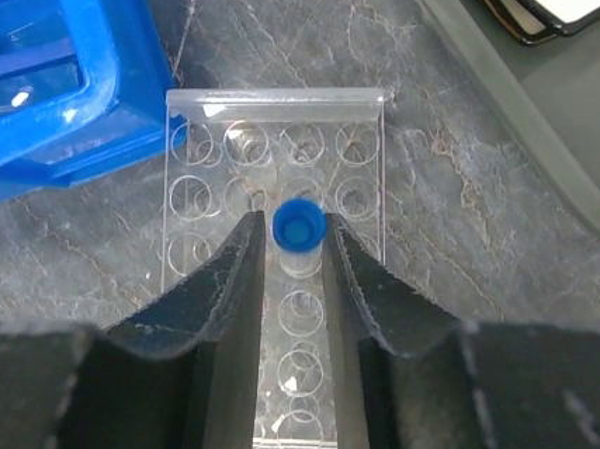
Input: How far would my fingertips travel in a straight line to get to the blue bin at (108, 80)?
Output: About 2.4 in.
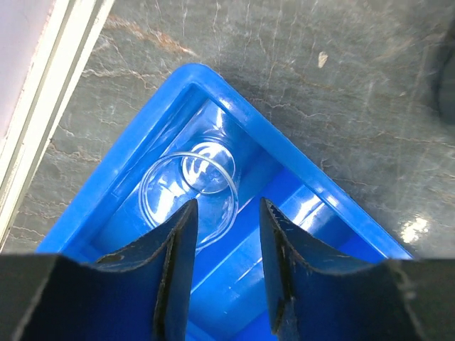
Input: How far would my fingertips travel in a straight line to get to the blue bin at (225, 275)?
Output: About 4.9 in.
